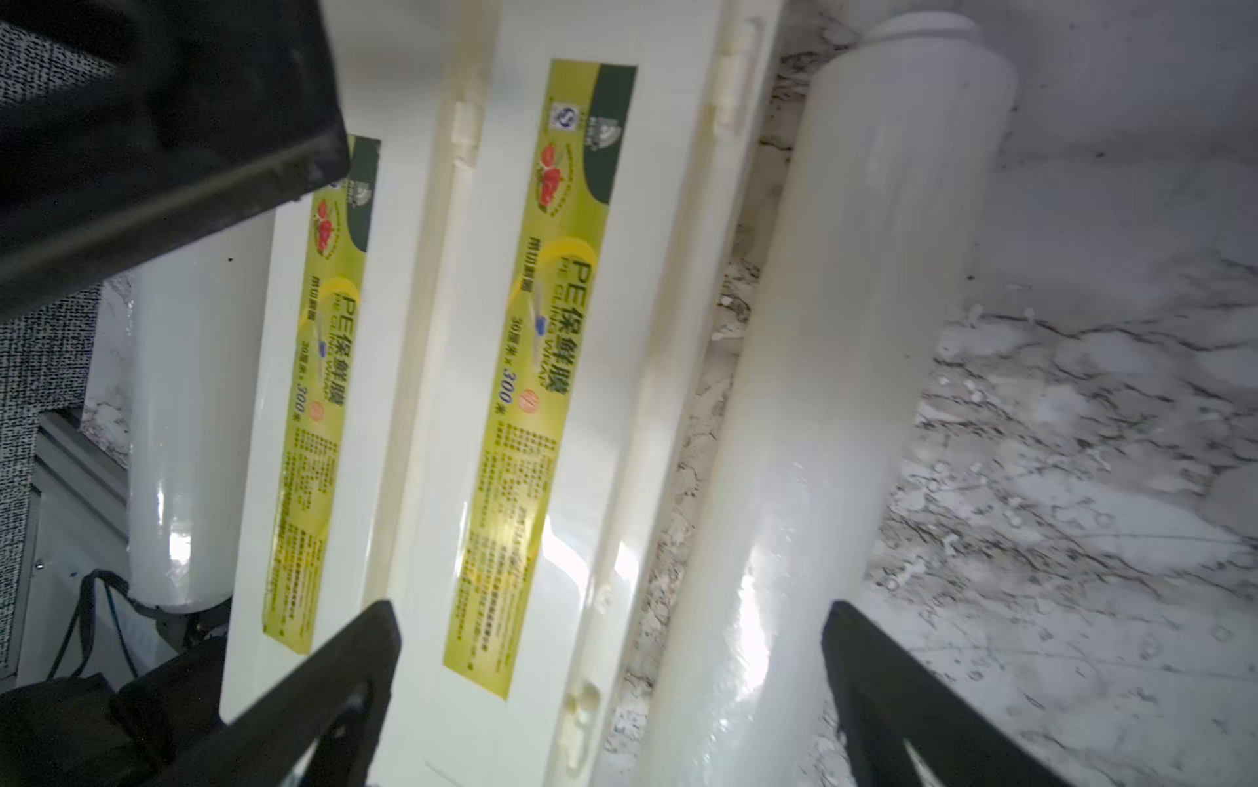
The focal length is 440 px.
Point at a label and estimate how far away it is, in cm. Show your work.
Location: (587, 91)
Edges: (476, 682), (594, 63)
Size in the image = √((594 - 476)² + (682 - 63)²) = 630 px
Actual size ≈ 20.8 cm
Distance = focal length × actual size / size in the image = 440 × 20.8 / 630 = 14.5 cm
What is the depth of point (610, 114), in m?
0.139
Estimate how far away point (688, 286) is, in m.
0.138
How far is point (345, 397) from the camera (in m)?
0.178
